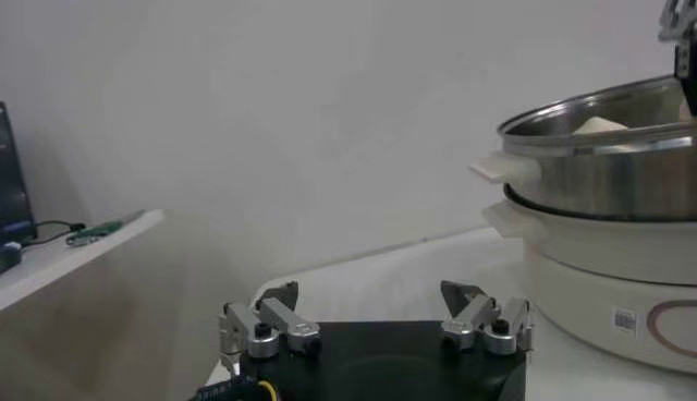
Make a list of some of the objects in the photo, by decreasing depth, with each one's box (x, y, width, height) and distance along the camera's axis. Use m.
1. black monitor: [0, 102, 36, 143]; 0.629 m
2. white food piece: [573, 117, 54, 18]; 0.420 m
3. white electric cooker: [472, 76, 225, 297]; 0.292 m
4. metal steamer pot: [472, 76, 225, 146]; 0.265 m

